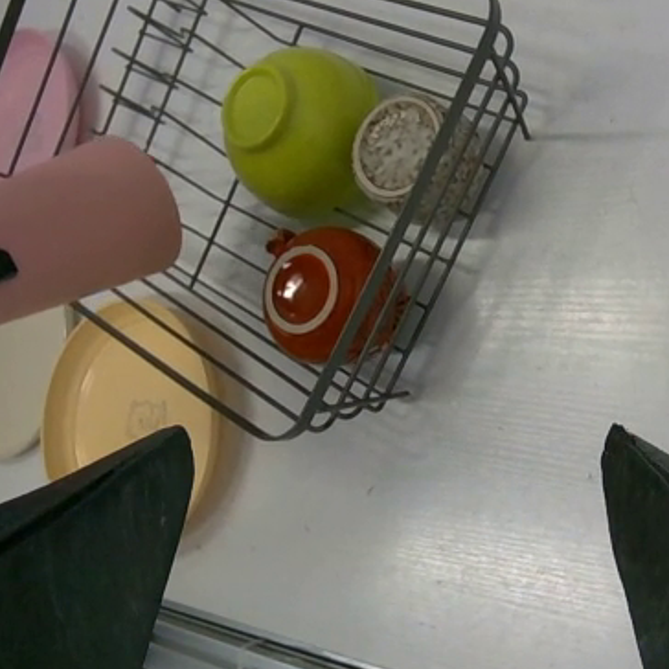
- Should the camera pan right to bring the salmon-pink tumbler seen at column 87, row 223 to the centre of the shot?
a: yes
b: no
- b
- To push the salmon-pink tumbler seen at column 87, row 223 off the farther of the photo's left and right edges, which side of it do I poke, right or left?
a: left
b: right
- a
